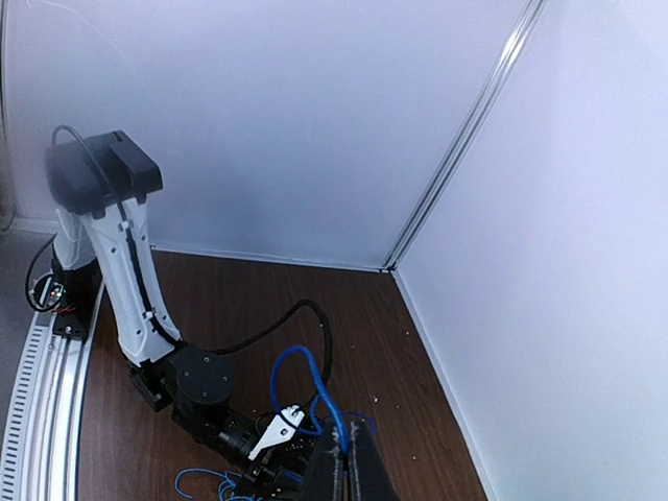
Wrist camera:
Quick one: the point at (447, 348) nearer the lens than the point at (456, 45)? Answer: no
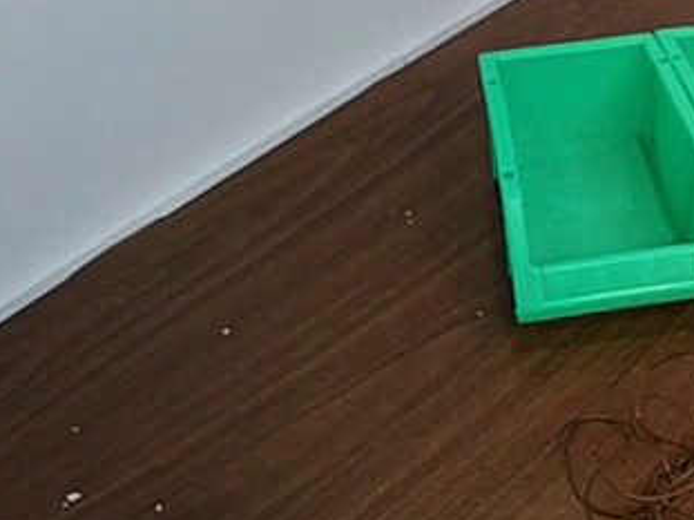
Quick one: the point at (445, 79) nearer the lens than the point at (637, 333)? Answer: no
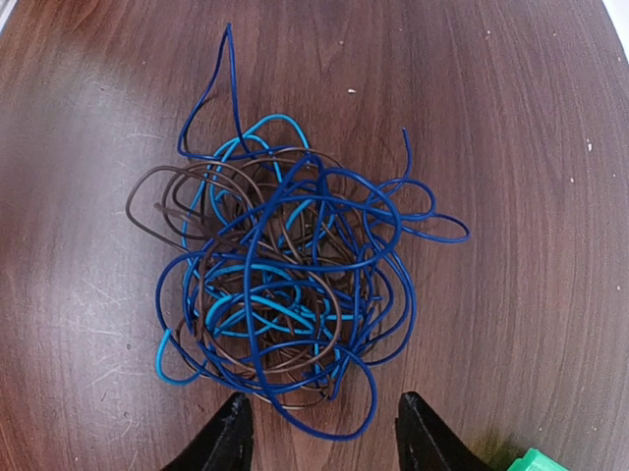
Quick one: the point at (90, 302) nearer the lens than the point at (226, 22)? Answer: yes
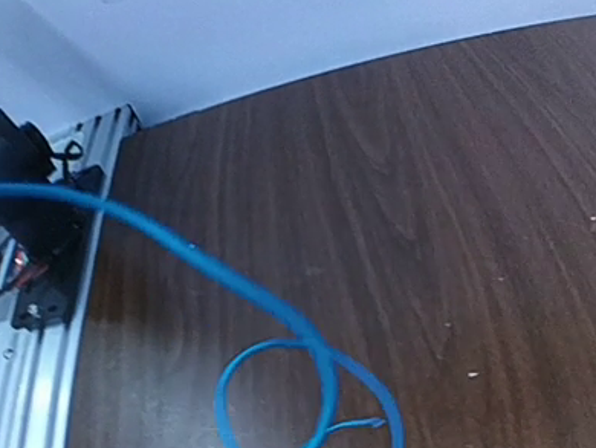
Quick one: the point at (141, 298) nearer the lens than the point at (72, 447)? Answer: no
